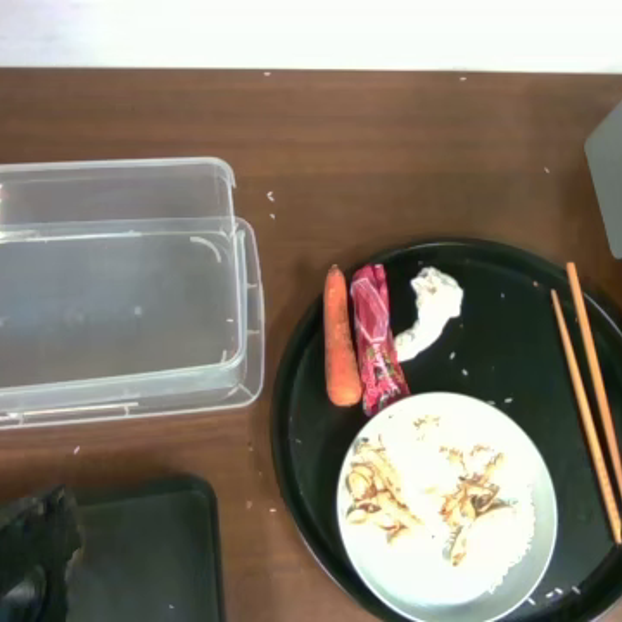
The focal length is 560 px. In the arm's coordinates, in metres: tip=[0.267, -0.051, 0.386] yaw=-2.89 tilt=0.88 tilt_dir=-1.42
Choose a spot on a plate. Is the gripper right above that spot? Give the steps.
Plate: pixel (434, 590)
Spot straight below the gripper: (294, 547)
Gap right in the picture ≈ 0.115 m
Gap up in the picture ≈ -0.031 m
Picture right, in the arm's axes = (cos(yaw), sin(yaw)) = (cos(-2.89), sin(-2.89)) = (-0.969, -0.249)
Picture up, in the arm's axes = (-sin(yaw), cos(yaw)) = (0.249, -0.969)
Move = gap right × picture right + gap up × picture up = 0.115 × (-0.969, -0.249) + (-0.031) × (0.249, -0.969) = (-0.119, 0.001) m
New position = tip + move = (0.267, -0.051) + (-0.119, 0.001) = (0.148, -0.050) m
Length of the move = √((-0.119)² + 0.001²) = 0.119 m
Lined up (within 0.02 m)? 0.119 ≥ 0.02, so no
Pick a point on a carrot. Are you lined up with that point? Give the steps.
Carrot: pixel (342, 374)
Spot straight below the gripper: (294, 547)
Gap right in the picture ≈ 0.034 m
Gap up in the picture ≈ 0.140 m
Picture right, in the arm's axes = (cos(yaw), sin(yaw)) = (cos(-2.89), sin(-2.89)) = (-0.969, -0.249)
Picture up, in the arm's axes = (-sin(yaw), cos(yaw)) = (0.249, -0.969)
Move = gap right × picture right + gap up × picture up = 0.034 × (-0.969, -0.249) + 0.140 × (0.249, -0.969) = (0.002, -0.144) m
New position = tip + move = (0.267, -0.051) + (0.002, -0.144) = (0.269, -0.195) m
Length of the move = √(0.002² + (-0.144)²) = 0.144 m
Lined up (within 0.02 m)? 0.144 ≥ 0.02, so no
